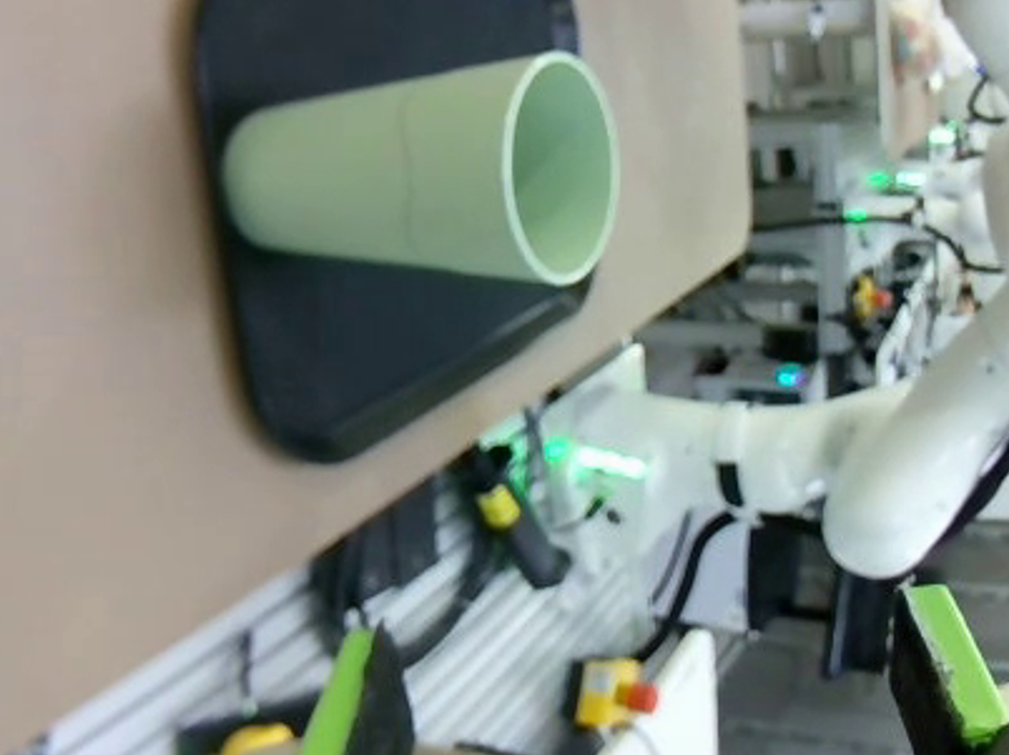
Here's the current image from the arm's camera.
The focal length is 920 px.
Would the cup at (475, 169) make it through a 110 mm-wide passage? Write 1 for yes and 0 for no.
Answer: 1
